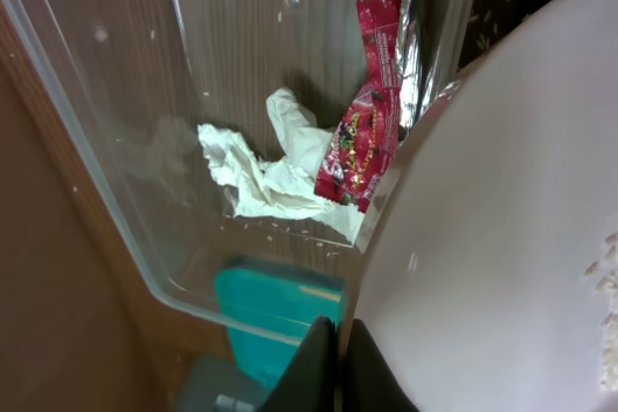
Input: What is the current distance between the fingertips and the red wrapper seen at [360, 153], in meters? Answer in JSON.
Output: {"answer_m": 0.166}
